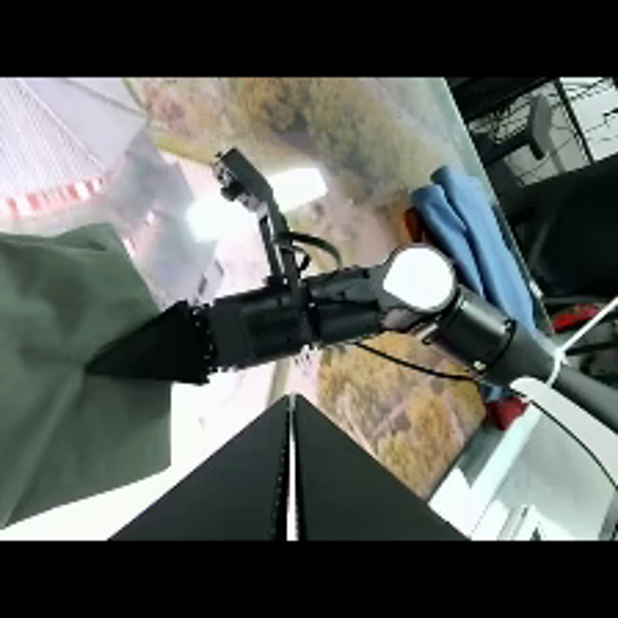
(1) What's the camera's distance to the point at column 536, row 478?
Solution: 95.9 cm.
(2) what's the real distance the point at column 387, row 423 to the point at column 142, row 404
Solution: 33.2 cm.
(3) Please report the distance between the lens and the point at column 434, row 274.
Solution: 43.8 cm.
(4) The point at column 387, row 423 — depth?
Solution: 72.2 cm.
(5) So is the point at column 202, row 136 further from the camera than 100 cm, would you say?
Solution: No.
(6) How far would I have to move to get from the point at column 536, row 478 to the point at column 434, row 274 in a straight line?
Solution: 64.0 cm.
